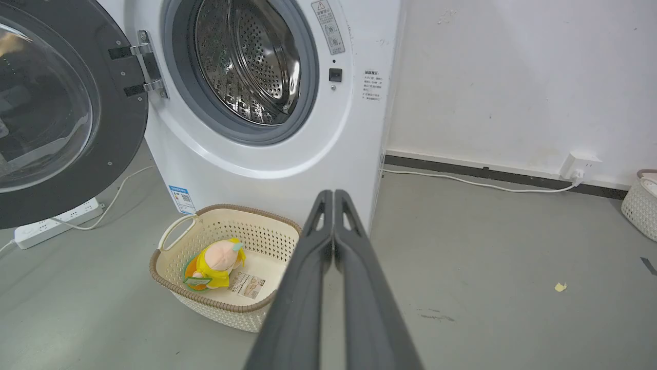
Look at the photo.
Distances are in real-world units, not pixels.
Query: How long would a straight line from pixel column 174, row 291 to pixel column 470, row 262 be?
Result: About 72.2 centimetres.
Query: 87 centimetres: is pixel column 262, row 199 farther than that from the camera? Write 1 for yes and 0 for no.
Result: 0
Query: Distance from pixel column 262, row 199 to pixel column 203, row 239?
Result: About 18.4 centimetres.
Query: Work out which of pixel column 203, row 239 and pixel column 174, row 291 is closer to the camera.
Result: Pixel column 174, row 291.
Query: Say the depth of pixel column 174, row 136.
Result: About 61.3 centimetres.
